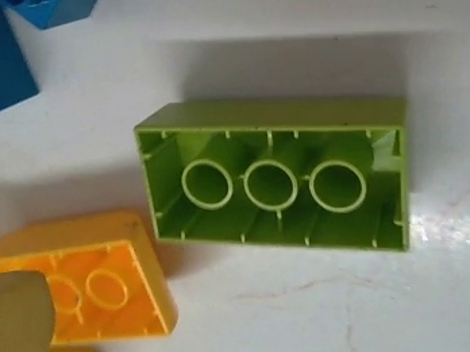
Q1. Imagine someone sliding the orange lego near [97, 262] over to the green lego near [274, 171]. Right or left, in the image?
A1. Right.

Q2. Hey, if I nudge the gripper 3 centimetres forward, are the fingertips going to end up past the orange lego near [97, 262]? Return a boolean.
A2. False

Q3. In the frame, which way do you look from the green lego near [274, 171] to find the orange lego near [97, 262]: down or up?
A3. Down.

